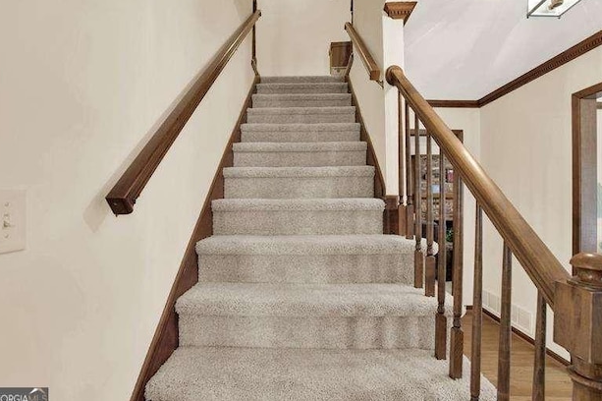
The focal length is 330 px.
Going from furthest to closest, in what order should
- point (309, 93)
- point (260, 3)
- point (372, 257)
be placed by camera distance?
point (260, 3) > point (309, 93) > point (372, 257)

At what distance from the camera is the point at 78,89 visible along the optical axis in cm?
84

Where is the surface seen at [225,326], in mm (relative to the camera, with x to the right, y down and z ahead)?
(-309, 515, 1344)

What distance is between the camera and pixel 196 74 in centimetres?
165

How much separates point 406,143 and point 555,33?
197 cm

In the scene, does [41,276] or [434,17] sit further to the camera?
[434,17]

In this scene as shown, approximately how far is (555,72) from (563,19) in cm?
81

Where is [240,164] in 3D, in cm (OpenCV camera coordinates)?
(-44, -26, 235)

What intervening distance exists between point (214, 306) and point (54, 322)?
0.62 m

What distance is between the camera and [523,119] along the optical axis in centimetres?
347

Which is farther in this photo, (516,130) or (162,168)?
(516,130)

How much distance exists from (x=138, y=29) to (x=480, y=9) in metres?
2.19

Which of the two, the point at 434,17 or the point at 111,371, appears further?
the point at 434,17

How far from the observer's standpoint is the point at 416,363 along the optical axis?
1.21m

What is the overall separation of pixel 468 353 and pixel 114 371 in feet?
9.55

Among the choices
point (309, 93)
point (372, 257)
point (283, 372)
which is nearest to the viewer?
point (283, 372)

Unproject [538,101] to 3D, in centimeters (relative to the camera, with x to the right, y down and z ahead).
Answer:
(236, -98, 325)

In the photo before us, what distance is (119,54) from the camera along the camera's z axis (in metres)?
1.01

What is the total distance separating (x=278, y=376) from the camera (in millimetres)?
1126

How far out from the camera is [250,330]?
1341 millimetres

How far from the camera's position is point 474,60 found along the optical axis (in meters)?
3.04

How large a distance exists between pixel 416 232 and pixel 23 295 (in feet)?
4.52

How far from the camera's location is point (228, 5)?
2.23 metres
